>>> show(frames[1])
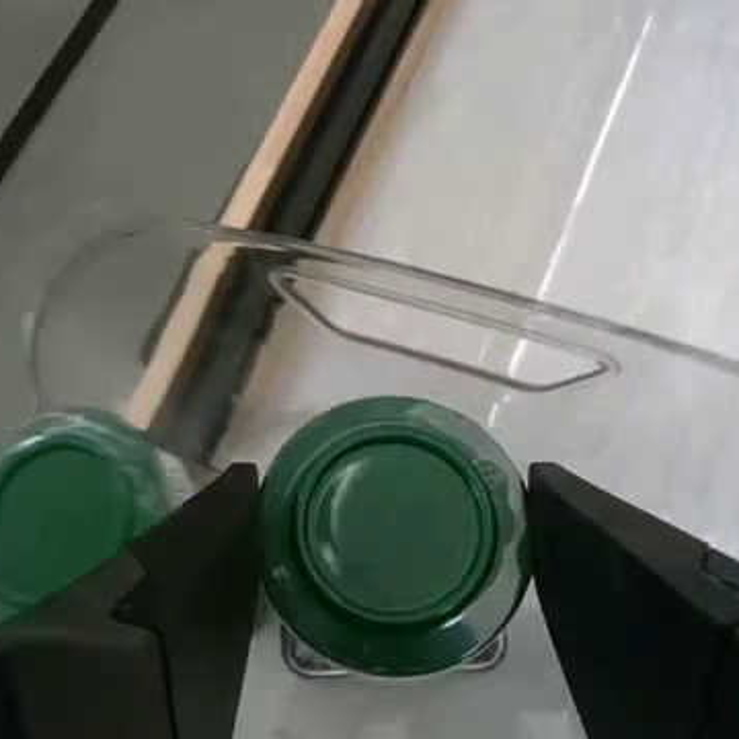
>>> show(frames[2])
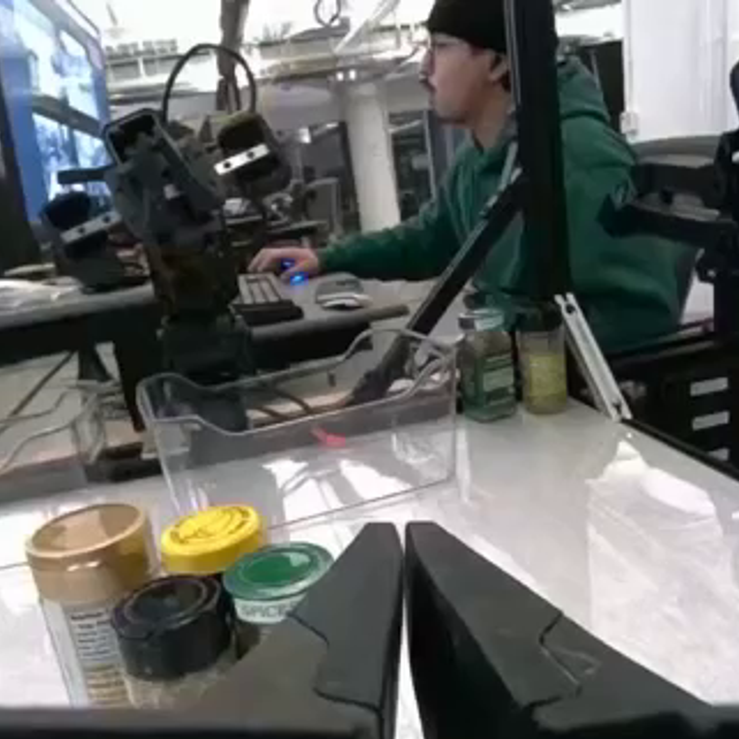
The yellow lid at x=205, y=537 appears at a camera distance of 33.9 centimeters.
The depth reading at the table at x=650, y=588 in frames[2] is 44.4 centimeters.
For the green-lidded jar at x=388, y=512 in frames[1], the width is 3.8 centimeters.
